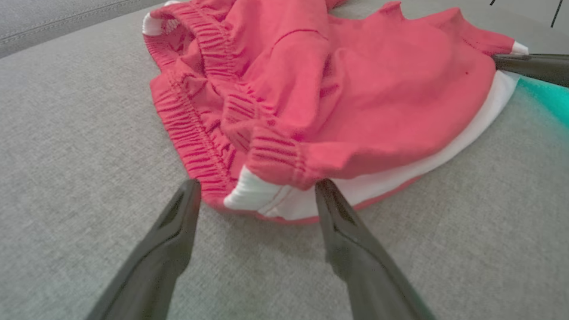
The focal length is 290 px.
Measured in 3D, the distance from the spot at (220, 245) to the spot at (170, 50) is 14.4 cm.
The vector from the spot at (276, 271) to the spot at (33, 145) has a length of 13.6 cm.
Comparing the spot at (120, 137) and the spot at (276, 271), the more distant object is the spot at (120, 137).
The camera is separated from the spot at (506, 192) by 16.2 cm.
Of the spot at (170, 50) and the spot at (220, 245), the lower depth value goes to the spot at (220, 245).
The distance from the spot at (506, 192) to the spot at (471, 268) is 5.9 cm.
